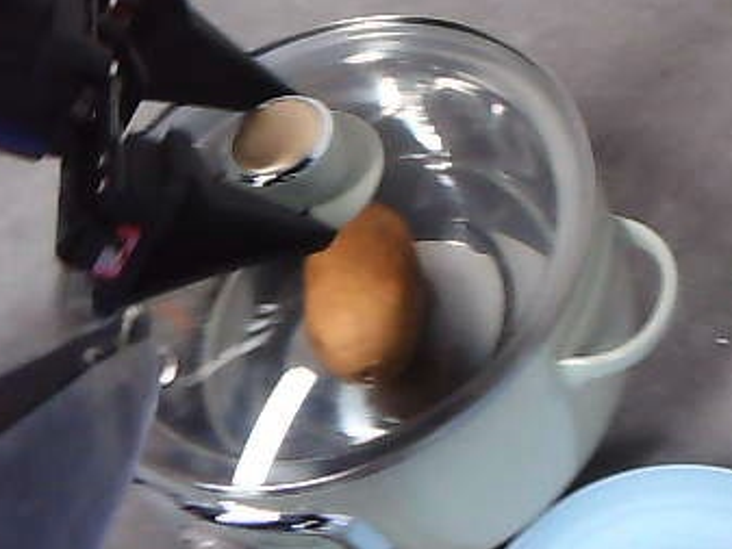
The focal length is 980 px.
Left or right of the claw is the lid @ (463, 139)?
Left.
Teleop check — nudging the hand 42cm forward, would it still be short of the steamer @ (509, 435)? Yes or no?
No.
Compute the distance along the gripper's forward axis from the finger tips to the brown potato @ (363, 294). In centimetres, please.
26.3cm.
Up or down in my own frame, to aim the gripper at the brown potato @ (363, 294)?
Down.
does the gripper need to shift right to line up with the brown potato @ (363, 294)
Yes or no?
No.
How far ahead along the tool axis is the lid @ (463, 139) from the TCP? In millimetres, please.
356mm.
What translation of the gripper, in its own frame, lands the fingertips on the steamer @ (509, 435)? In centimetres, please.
Right 0.3cm / down 17.2cm / forward 20.2cm.
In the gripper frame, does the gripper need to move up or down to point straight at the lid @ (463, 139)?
Down.
